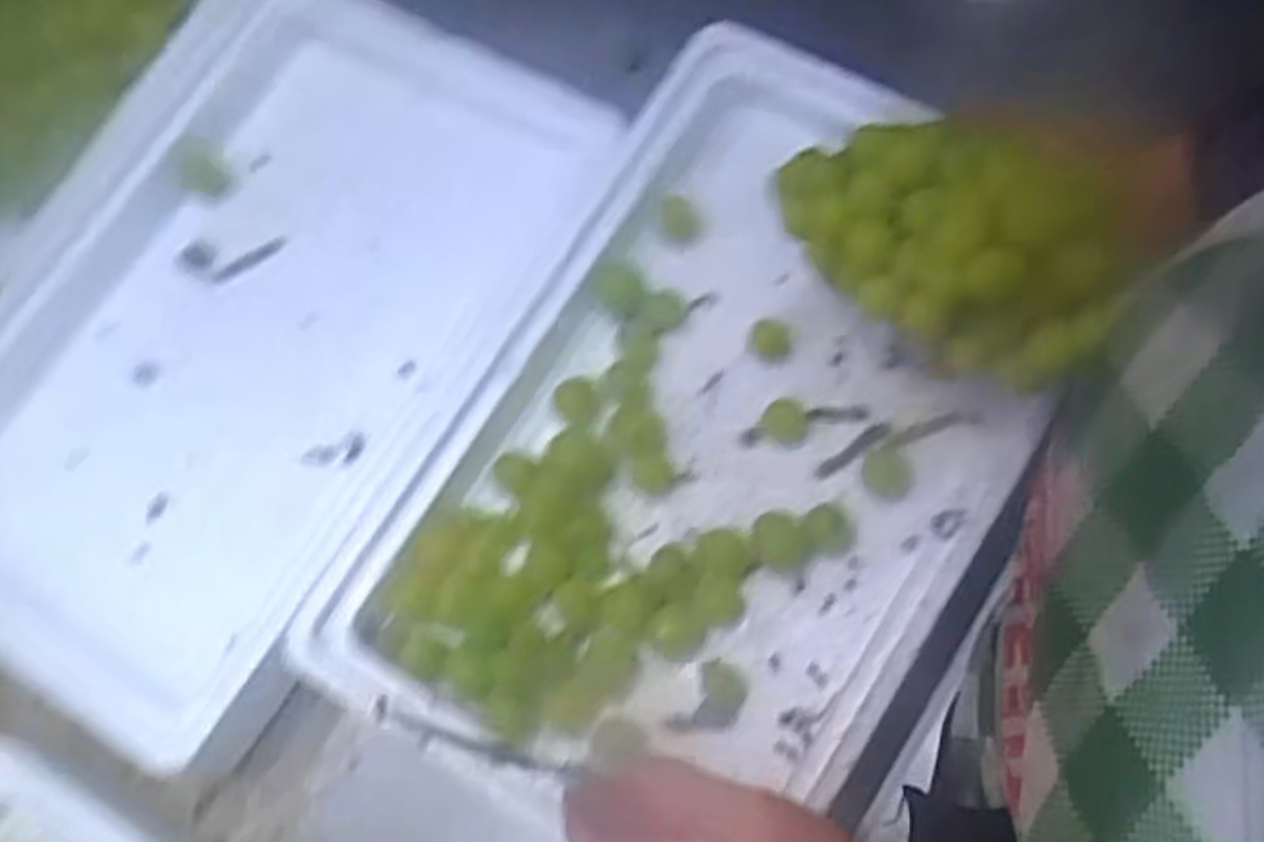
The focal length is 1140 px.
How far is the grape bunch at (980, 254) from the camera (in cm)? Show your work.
Edge pixels: (796, 239), (1135, 239)
Real span ≈ 15.6 cm
Span in pixels = 1135 − 796 = 339 px
Distance from the camera = focal length × real span / span in pixels = 1140 × 15.6 / 339 = 52.5 cm
